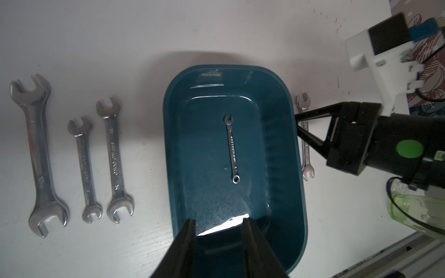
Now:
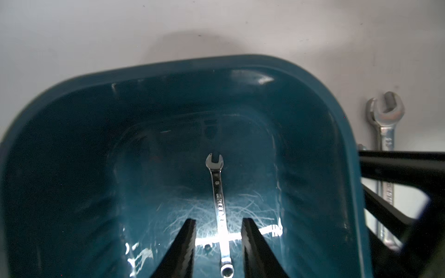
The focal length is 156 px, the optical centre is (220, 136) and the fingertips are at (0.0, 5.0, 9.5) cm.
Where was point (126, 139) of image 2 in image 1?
[185, 103]
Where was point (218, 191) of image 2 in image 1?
[231, 135]
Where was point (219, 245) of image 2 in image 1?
[231, 165]
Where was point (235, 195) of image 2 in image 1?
[239, 139]
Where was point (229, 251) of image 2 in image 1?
[237, 168]
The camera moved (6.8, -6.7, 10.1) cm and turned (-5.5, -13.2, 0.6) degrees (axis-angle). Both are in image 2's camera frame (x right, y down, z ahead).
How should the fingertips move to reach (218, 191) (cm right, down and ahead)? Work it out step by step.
Match in image 1: (231, 135)
Lens distortion: small
Corrected for the turn = (231, 135) rotated by (5.5, 13.2, -0.6) degrees = (268, 119)
Shift in y = 119 - 191 = -72 px
Pixels from centre = 119 - 136 = -17 px
Depth = (focal length * move down - pixels from centre * move ahead) / shift = (156 * (-6.7) - (-17) * 10.1) / (-72) = (-1045.2 - (-171.7)) / (-72) = -873.5 / (-72) = 12.1 cm
Right of the camera ≈ -0.2 cm
Down from the camera ≈ 4.0 cm
Offset = (right, down, depth) - fingertips = (-0.2, 4.0, 12.1) - (0.0, 5.0, 9.5) = (-0.2, -1.0, 2.6) cm
Would the fingertips close on that exact spot? no
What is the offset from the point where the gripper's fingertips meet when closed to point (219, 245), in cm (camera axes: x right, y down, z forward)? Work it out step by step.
Match in image 1: (231, 165)
Lens distortion: small
Corrected for the turn = (231, 165) rotated by (5.5, 13.2, -0.6) degrees = (268, 150)
Shift in y = 150 - 245 = -95 px
Pixels from centre = 150 - 136 = 14 px
Depth = (focal length * move down - pixels from centre * move ahead) / shift = (156 * (-6.7) - 14 * 10.1) / (-95) = (-1045.2 - 141.4) / (-95) = -1186.6 / (-95) = 12.5 cm
Right of the camera ≈ -0.1 cm
Down from the camera ≈ 8.2 cm
Offset = (right, down, depth) - fingertips = (-0.1, 8.2, 12.5) - (0.0, 5.0, 9.5) = (-0.1, 3.2, 3.0) cm
Would the fingertips close on that exact spot? no
